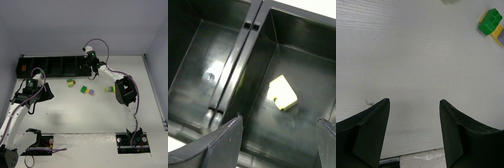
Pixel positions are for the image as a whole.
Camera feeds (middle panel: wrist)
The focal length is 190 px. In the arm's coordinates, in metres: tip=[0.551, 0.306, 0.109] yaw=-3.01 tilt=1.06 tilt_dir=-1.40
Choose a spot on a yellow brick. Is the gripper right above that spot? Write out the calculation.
Yellow brick: at (282, 93)
Going straight down, the gripper lands at: (284, 126)
Gap right in the image: about 0.000 m
Gap up in the image: about 0.035 m
Image right, in the arm's axes = (cos(yaw), sin(yaw)) = (cos(-3.01), sin(-3.01)) = (-0.991, -0.131)
Image up, in the arm's axes = (-sin(yaw), cos(yaw)) = (0.131, -0.991)
Move = gap right * image right + gap up * image up = 0.000 * (-0.991, -0.131) + 0.035 * (0.131, -0.991) = (0.005, -0.035) m
Target = tip + move = (0.551, 0.306) + (0.005, -0.035) = (0.556, 0.271) m
Distance to move = sqrt(0.005^2 + (-0.035)^2) = 0.035 m
Lined up (within 0.02 m)? 0.035 >= 0.02, so no
